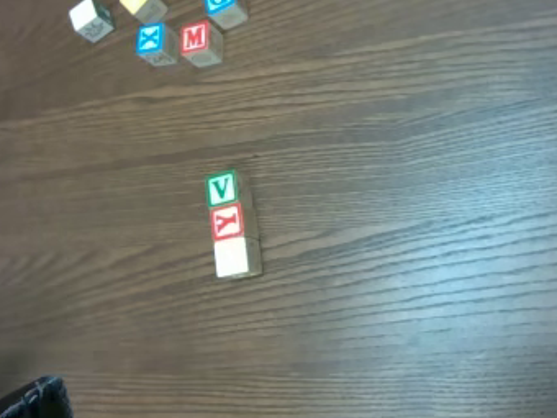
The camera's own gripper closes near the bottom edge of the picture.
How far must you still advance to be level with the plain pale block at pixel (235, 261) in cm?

32.2 cm

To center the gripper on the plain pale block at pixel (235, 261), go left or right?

left

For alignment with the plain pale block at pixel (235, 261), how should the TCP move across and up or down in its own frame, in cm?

left by 7.8 cm / down by 15.6 cm

